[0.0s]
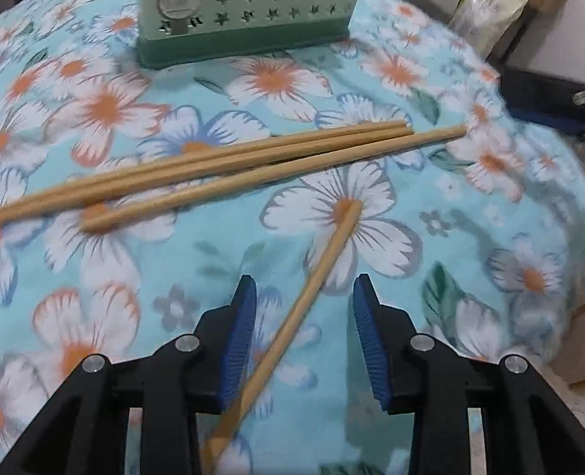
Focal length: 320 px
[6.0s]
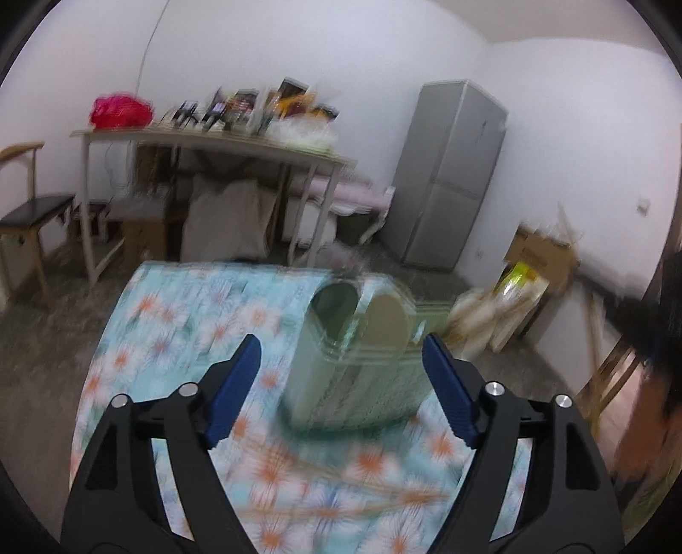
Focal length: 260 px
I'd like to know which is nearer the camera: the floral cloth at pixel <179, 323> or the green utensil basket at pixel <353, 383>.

The green utensil basket.

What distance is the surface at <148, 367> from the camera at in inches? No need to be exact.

9 inches.

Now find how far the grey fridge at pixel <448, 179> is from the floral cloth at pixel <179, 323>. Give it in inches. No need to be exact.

79 inches.

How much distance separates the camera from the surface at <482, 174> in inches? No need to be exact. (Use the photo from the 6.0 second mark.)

75 inches.

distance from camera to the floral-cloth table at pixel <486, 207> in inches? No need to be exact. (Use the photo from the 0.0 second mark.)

6 inches.

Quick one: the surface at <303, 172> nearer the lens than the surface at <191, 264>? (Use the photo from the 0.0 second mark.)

Nope.

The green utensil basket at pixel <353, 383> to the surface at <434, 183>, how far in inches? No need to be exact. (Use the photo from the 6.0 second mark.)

75 inches.

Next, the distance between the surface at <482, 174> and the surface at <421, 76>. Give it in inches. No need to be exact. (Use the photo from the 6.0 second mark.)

43 inches.

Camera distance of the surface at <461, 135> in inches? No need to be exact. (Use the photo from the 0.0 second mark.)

8 inches.

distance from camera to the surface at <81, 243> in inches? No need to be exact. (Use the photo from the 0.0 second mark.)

5 inches.

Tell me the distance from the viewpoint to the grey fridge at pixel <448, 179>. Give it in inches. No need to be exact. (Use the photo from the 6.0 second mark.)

72 inches.

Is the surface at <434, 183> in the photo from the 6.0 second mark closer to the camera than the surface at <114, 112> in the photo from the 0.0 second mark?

Nope.

